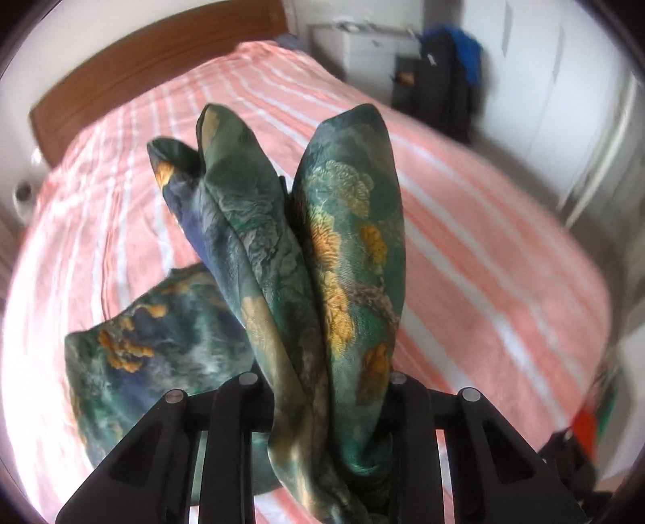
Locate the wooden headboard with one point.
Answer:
(121, 77)

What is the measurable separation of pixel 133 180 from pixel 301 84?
89.9 cm

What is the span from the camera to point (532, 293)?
35.2cm

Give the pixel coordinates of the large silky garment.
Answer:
(347,258)

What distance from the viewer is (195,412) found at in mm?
64

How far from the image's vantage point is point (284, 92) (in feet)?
2.995

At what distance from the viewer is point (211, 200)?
0.284ft

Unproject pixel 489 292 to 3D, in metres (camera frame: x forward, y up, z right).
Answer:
(0.363, -0.044, 0.295)

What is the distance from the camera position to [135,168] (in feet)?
2.048

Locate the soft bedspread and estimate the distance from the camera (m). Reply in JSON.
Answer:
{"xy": [484, 250], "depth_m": 0.408}

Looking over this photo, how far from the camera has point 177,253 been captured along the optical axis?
42.2 cm

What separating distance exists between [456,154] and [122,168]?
3.705 feet

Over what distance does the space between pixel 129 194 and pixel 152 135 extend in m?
0.434

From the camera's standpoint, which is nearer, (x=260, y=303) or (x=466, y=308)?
(x=260, y=303)

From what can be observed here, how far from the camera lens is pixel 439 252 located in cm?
40.1

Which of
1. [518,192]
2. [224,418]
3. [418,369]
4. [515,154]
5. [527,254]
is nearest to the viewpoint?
[224,418]

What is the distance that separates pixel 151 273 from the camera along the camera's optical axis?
15.62 inches

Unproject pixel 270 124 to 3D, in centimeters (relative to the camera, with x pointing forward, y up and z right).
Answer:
(71.6, 47.3, -17.0)

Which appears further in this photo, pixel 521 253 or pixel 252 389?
pixel 521 253

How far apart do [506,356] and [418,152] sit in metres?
0.534
